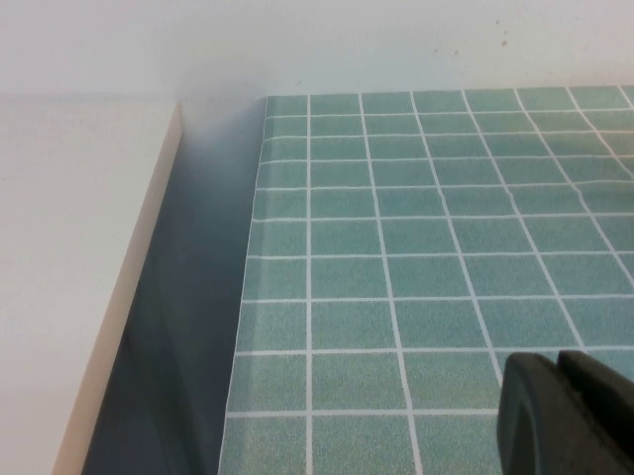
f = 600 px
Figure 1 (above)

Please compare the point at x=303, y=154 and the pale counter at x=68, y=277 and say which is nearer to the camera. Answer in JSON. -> {"estimate": "pale counter at x=68, y=277"}
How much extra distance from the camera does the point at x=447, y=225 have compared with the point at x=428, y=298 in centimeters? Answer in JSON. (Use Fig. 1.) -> {"estimate_cm": 6.0}
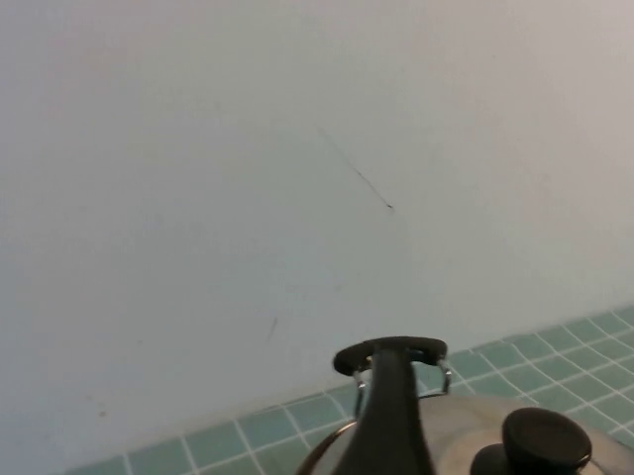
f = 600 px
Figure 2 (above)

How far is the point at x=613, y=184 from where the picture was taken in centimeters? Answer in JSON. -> {"estimate_cm": 78.0}
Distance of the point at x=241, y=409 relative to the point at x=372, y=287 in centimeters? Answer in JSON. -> {"estimate_cm": 18.1}
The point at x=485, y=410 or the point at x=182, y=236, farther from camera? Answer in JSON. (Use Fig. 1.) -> {"estimate": "point at x=182, y=236"}
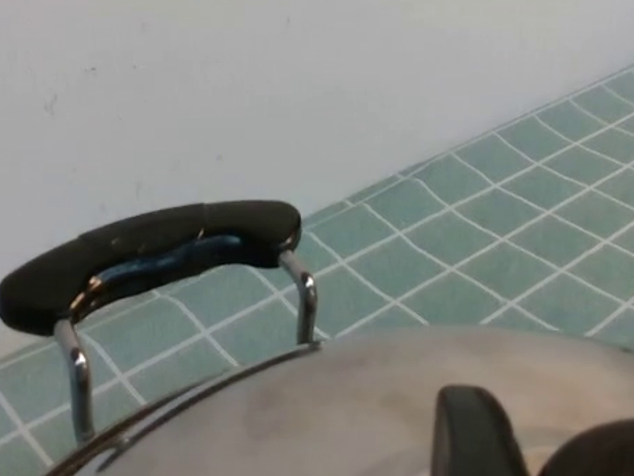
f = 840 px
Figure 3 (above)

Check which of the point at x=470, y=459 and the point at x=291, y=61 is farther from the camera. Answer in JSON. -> {"estimate": "point at x=291, y=61"}
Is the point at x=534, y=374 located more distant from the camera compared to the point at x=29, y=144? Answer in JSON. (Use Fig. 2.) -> {"estimate": true}
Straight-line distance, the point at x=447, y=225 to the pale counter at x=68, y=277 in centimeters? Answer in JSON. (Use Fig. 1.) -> {"estimate_cm": 26.0}
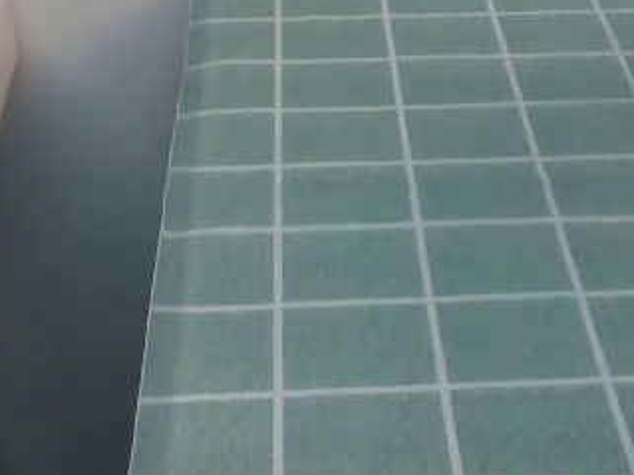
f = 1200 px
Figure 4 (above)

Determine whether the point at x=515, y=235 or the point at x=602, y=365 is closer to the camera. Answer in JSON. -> {"estimate": "point at x=602, y=365"}
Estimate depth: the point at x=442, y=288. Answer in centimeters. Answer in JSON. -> {"estimate_cm": 40.1}
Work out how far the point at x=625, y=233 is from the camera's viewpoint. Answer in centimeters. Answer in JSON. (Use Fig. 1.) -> {"estimate_cm": 41.3}
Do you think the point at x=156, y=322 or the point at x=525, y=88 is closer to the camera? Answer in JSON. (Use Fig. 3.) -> {"estimate": "point at x=156, y=322"}
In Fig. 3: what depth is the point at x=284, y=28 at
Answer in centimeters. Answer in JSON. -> {"estimate_cm": 41.1}
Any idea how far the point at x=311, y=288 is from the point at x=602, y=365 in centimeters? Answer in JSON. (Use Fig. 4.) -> {"estimate_cm": 10.0}
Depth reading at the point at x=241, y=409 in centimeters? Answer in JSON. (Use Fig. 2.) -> {"estimate_cm": 59.3}
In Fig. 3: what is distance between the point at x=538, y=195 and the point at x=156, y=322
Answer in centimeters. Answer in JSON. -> {"estimate_cm": 25.0}
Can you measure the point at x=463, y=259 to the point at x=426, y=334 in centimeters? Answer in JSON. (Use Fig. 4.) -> {"estimate_cm": 4.2}
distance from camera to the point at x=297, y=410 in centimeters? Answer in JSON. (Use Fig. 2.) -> {"estimate_cm": 61.7}
